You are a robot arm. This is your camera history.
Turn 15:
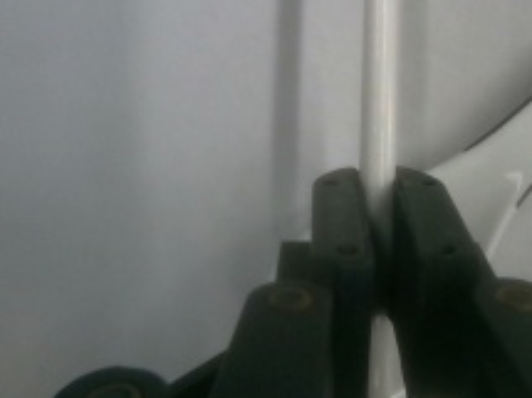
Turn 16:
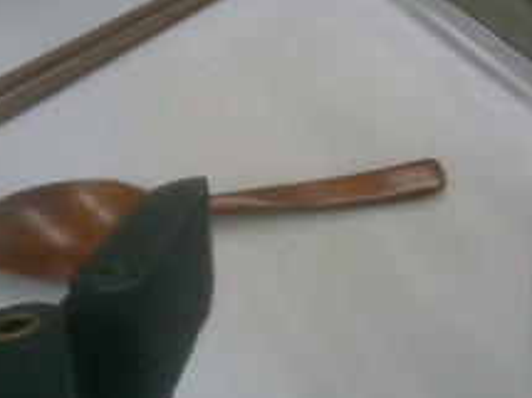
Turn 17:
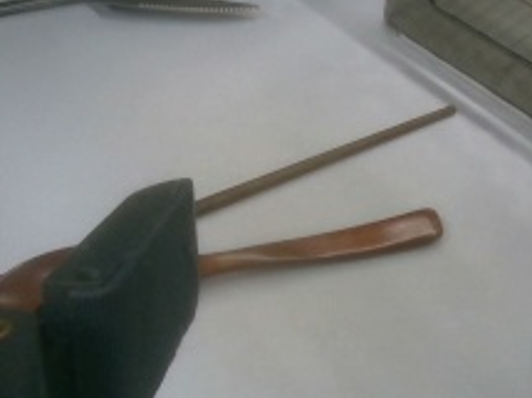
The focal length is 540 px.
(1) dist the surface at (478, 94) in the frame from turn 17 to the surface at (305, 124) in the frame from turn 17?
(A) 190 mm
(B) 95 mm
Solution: B
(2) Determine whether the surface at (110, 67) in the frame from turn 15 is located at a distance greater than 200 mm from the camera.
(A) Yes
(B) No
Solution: B
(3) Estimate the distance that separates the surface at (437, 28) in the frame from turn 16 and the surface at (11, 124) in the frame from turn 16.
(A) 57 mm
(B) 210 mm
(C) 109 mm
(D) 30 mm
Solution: B
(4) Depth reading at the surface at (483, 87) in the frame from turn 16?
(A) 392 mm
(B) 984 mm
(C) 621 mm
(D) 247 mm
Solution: D
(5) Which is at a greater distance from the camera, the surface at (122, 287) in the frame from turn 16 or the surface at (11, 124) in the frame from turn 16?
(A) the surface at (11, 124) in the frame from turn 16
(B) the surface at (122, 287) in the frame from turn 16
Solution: A
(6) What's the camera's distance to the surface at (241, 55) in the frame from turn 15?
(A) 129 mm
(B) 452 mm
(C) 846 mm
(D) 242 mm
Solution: A
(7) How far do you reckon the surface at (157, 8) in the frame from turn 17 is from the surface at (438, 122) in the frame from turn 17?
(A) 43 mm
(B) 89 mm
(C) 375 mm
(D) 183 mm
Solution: D
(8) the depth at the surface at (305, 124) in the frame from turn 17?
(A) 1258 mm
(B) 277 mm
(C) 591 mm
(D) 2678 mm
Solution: B
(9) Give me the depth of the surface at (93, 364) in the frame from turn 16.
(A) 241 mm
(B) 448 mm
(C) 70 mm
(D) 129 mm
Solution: C
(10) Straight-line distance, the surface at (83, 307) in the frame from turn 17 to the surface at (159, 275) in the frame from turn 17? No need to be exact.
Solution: 17 mm
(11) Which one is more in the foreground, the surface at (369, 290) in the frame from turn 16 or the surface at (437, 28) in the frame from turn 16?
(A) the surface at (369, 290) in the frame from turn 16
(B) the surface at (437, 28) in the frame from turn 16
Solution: A
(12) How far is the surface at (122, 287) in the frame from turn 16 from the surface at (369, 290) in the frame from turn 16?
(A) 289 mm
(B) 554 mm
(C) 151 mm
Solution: C
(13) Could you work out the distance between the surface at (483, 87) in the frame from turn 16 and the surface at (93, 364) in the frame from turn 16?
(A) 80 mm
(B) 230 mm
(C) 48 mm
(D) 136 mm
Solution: B
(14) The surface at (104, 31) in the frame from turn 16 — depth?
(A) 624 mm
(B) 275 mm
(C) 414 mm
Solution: B
